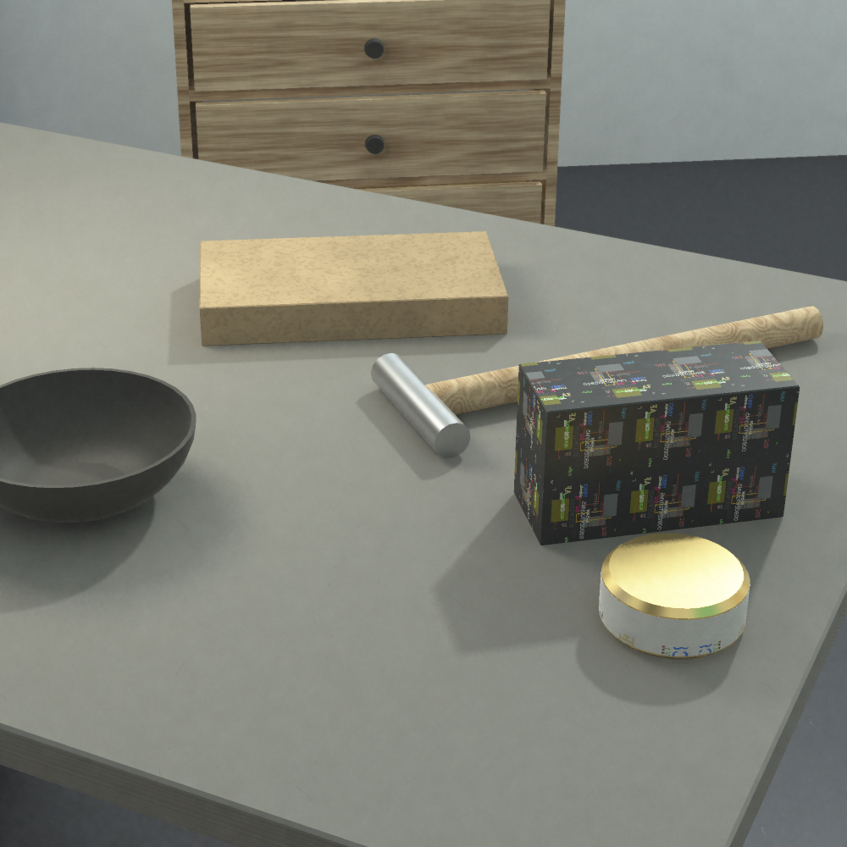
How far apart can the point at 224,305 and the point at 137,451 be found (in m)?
0.182

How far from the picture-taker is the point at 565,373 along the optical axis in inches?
43.61

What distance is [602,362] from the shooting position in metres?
1.121

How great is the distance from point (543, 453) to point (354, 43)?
1488mm

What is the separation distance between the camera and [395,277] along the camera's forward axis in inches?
54.26

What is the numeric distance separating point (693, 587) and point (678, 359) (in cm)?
17.4

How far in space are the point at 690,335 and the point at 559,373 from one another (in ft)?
0.770

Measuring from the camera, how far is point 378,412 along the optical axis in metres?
1.260

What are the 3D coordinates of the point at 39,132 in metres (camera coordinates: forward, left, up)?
(1.737, 0.372, 0.282)

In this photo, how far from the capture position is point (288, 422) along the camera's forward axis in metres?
1.246

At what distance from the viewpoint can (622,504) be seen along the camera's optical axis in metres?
1.111

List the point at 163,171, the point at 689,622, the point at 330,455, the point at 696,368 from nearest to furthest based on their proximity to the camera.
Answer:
the point at 689,622 < the point at 696,368 < the point at 330,455 < the point at 163,171

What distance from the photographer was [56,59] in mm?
3529

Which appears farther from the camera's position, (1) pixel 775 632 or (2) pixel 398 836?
(1) pixel 775 632

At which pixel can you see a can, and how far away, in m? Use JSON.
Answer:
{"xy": [673, 595], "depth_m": 1.007}

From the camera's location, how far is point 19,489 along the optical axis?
1076 millimetres

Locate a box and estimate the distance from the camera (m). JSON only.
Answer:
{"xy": [653, 441], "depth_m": 1.093}

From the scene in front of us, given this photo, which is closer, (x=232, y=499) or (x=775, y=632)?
(x=775, y=632)

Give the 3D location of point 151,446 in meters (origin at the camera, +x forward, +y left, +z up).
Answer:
(1.187, 0.180, -0.015)
